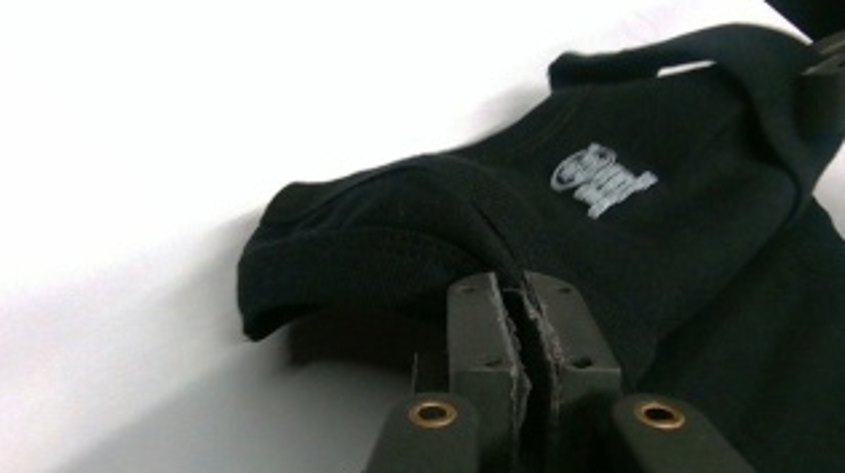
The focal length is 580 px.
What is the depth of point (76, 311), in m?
0.16
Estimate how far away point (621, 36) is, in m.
0.35
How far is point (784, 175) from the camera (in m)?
0.19
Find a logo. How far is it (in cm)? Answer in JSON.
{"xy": [589, 172], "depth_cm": 17.5}
